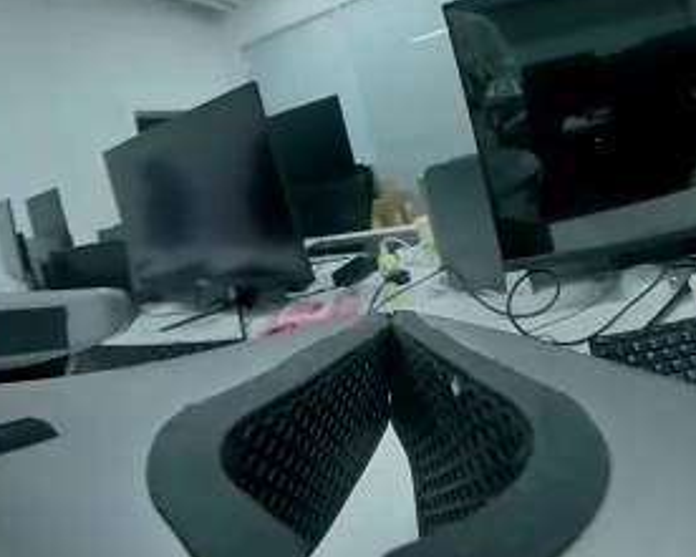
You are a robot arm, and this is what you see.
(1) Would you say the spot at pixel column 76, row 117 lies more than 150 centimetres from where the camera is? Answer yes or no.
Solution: yes
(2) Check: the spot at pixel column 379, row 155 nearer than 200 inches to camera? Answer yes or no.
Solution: yes
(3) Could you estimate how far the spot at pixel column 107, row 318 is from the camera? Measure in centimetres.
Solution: 17.2 centimetres
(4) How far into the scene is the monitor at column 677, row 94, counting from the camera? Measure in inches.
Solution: 12.1 inches
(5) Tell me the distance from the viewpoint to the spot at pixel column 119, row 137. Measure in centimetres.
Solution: 272.3 centimetres
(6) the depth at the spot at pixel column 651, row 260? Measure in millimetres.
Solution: 492 millimetres
